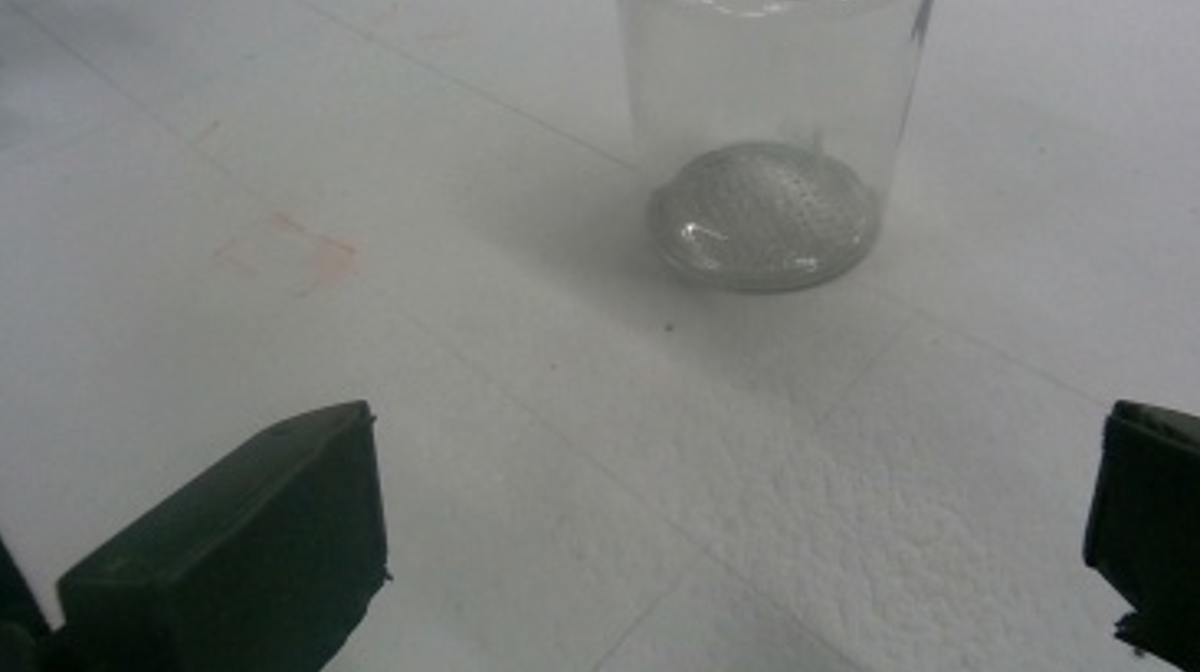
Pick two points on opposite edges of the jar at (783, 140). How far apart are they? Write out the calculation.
Real size: about 6.8 cm
Edge pixels: (637, 140), (896, 140)
Size in pixels = 896 - 637 = 259 px
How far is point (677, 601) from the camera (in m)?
0.153
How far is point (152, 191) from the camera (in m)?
0.259
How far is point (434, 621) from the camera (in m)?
0.154
